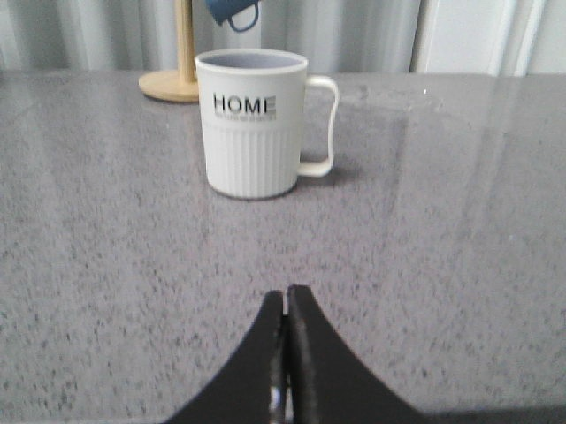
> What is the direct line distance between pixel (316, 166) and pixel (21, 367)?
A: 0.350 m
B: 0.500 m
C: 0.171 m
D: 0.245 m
D
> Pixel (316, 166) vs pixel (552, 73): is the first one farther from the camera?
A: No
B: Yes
A
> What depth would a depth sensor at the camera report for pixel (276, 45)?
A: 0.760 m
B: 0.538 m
A
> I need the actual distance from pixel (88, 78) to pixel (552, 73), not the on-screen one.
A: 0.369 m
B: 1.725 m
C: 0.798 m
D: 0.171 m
C
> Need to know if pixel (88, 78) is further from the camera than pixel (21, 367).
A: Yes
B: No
A
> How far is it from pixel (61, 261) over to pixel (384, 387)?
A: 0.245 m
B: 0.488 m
A
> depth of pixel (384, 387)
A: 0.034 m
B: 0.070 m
B
